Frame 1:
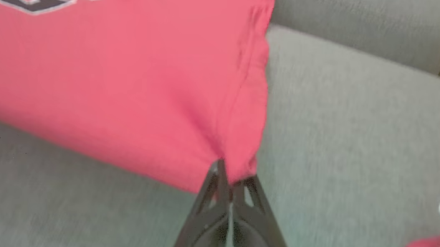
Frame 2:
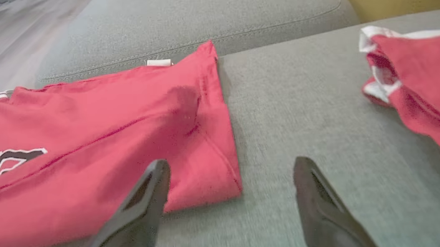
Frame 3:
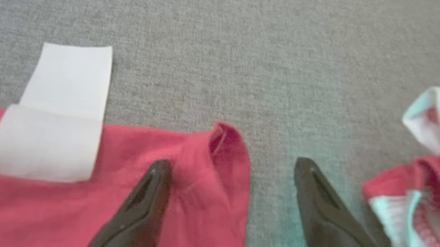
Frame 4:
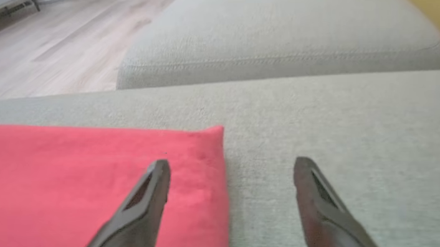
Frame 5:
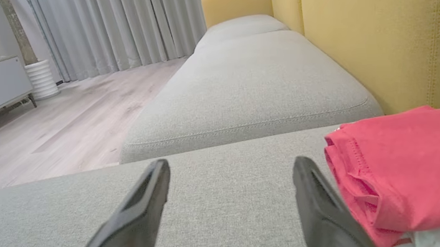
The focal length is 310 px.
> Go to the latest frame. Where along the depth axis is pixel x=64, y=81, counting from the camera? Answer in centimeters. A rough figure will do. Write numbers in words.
three hundred eighty-eight centimetres
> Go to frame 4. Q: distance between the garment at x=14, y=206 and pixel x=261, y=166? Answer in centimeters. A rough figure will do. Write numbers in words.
fourteen centimetres
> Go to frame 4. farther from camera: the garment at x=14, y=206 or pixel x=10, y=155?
pixel x=10, y=155
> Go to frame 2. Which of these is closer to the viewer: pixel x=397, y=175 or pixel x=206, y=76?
pixel x=397, y=175
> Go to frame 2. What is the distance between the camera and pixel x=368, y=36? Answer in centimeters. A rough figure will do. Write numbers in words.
nineteen centimetres
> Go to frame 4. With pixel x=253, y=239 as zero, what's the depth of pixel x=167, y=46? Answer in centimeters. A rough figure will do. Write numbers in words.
thirty-seven centimetres
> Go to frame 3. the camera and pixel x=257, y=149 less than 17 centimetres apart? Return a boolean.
true
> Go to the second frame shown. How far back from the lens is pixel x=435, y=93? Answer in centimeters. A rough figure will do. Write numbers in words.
fourteen centimetres
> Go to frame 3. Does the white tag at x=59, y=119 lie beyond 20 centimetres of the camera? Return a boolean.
false
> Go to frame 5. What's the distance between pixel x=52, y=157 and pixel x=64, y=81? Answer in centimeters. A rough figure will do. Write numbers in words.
two hundred sixty centimetres
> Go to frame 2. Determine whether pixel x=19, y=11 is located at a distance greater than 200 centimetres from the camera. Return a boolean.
true
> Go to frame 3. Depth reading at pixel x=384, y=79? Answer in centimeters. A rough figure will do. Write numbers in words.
fifteen centimetres
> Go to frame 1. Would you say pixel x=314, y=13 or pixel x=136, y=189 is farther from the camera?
pixel x=314, y=13
